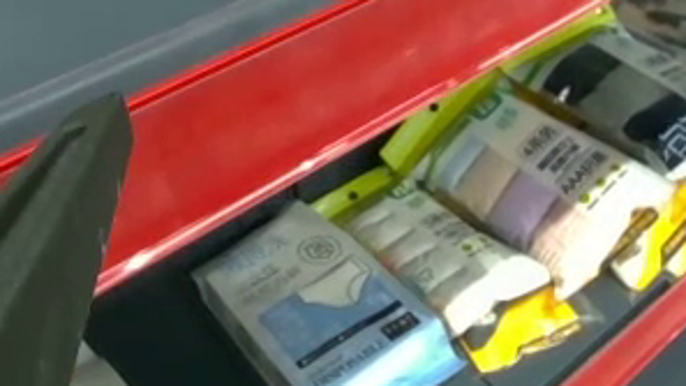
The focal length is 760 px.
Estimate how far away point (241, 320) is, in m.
0.586
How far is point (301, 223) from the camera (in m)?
0.673
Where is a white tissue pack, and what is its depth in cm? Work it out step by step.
Pixel: (340, 336)
Edge pixels: (261, 373), (388, 273)
Span in pixels = sqrt((388 - 261)^2 + (373 - 273)^2) = 162 px
Real span ≈ 12.5 cm
Depth = focal length * real span / span in pixels = 760 * 12.5 / 162 = 58.6 cm
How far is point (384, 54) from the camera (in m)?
0.227
